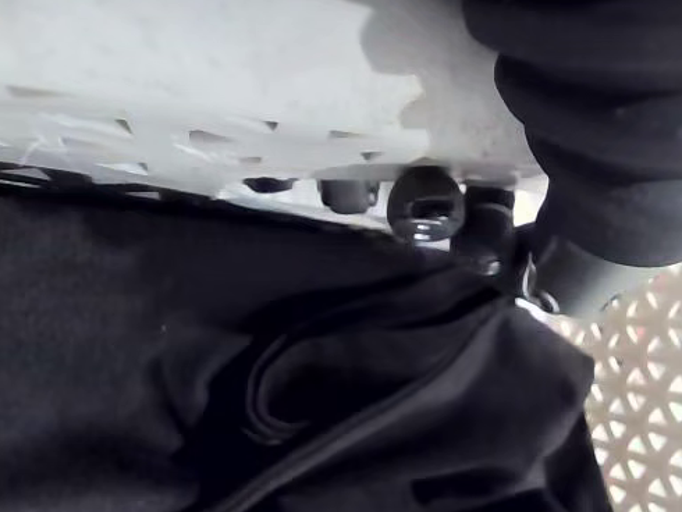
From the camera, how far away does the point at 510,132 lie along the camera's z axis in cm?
8.6

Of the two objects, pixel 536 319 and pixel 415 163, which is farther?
pixel 536 319

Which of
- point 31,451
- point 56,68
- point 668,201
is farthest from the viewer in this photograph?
point 31,451

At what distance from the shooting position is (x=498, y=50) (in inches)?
2.30

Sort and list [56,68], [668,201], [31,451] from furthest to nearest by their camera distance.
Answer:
[31,451]
[56,68]
[668,201]

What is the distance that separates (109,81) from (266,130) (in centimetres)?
3.1

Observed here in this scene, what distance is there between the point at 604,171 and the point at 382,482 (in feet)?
0.358

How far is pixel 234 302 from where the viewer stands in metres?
0.143

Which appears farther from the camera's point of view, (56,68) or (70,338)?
(70,338)

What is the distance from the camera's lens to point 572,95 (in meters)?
0.055

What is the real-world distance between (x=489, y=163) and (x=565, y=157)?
0.106 feet

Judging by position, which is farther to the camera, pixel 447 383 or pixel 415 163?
pixel 447 383

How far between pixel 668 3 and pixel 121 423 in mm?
156

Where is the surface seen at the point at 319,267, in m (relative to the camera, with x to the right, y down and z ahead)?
(-0.007, 0.004, 0.148)

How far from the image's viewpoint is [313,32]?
0.233 feet

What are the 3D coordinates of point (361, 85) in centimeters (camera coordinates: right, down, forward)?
(0.4, -3.3, 7.9)

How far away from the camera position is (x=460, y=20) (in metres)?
0.065

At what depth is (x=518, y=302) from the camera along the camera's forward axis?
14.5 cm

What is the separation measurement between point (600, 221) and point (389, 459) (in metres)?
0.095

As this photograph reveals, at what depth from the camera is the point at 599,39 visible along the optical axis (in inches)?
1.77

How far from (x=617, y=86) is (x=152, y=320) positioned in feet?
0.452

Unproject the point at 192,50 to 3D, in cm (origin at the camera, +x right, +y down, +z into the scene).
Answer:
(-2.6, -3.6, 7.7)

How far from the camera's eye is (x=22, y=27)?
75 millimetres
